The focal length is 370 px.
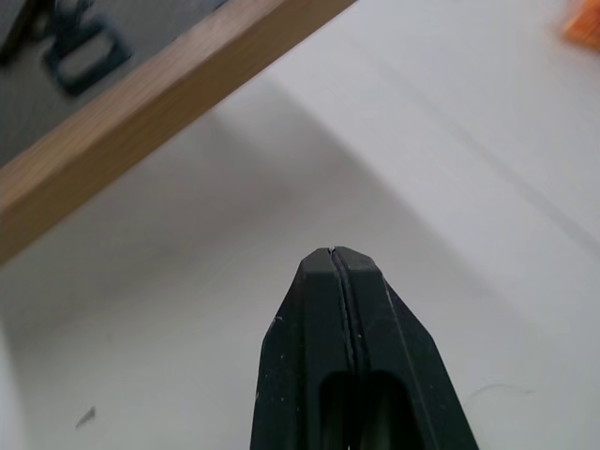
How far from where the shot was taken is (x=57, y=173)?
10.0 centimetres

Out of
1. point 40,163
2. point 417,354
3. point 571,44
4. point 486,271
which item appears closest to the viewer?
point 417,354

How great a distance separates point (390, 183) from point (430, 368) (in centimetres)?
14.2

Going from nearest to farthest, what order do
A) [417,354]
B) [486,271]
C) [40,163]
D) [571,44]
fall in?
[417,354] → [40,163] → [486,271] → [571,44]

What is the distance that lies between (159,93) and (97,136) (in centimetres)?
2.1

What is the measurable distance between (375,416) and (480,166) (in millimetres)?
182

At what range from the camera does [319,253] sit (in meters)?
0.092

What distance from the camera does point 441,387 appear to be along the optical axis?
6.0 cm

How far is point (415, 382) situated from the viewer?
0.192 ft

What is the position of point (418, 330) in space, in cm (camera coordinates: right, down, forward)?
(2.3, 2.0, 6.9)

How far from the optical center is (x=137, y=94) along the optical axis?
0.341 ft

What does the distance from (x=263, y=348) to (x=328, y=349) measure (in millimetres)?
13

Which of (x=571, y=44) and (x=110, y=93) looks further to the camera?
(x=571, y=44)

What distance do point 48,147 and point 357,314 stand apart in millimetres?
97

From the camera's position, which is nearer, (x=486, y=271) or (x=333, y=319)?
(x=333, y=319)

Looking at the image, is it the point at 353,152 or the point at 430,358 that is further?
the point at 353,152

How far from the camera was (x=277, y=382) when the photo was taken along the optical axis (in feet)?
0.200

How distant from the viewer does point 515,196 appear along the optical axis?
19.5 centimetres

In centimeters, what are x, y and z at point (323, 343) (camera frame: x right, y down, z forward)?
(0.5, 2.0, 6.3)

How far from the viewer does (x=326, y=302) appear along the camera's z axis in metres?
0.070

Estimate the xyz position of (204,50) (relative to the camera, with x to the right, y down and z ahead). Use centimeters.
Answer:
(-2.6, -4.9, 10.4)

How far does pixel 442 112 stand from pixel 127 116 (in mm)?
190

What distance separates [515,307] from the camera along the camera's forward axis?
16.2cm
